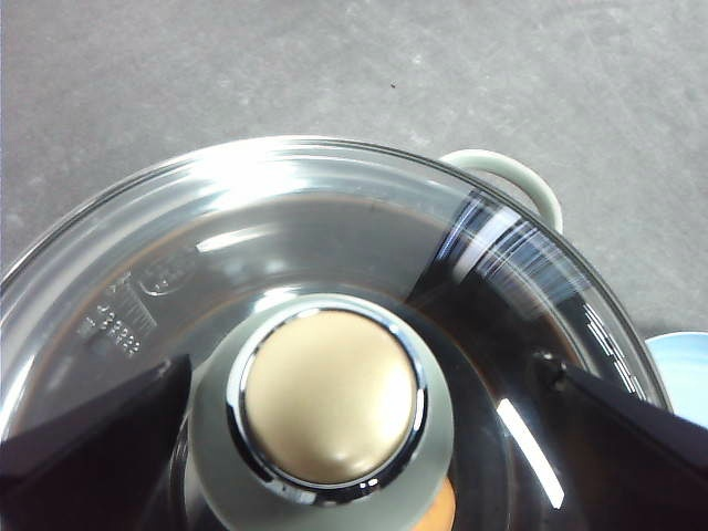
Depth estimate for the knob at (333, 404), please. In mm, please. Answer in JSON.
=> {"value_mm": 114}
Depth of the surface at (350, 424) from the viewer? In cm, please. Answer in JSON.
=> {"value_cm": 11.3}
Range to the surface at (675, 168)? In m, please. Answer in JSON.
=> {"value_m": 0.418}
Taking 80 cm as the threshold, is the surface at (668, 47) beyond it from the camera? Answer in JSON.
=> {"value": false}
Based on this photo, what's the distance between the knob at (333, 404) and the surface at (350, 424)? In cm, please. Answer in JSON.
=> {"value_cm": 0.6}
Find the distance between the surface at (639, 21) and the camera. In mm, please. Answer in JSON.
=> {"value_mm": 504}
